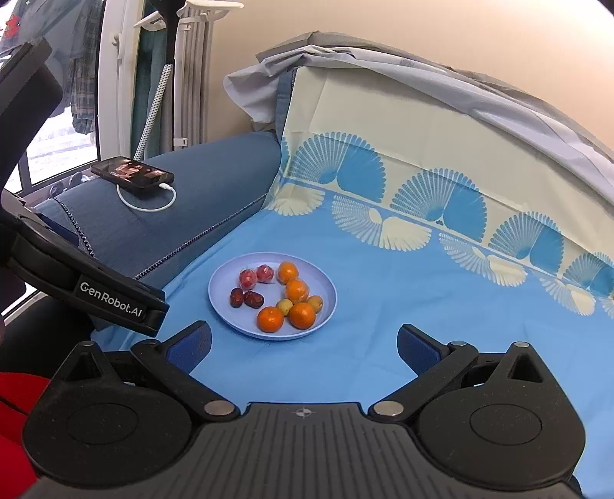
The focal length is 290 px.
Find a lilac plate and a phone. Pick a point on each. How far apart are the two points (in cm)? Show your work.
Lilac plate: pixel (241, 318), depth ≈ 40.5 cm
Phone: pixel (133, 175), depth ≈ 38.2 cm
Gap across the image ≈ 28.1 cm
Depth gap = 40.5 - 38.2 = 2.3 cm
Straight-line distance = √(gap across the image² + depth gap²) = √(28.1² + 2.3²) = 28.2 cm
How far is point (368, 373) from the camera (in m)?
0.353
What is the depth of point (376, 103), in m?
0.673
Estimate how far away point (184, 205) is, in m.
0.448
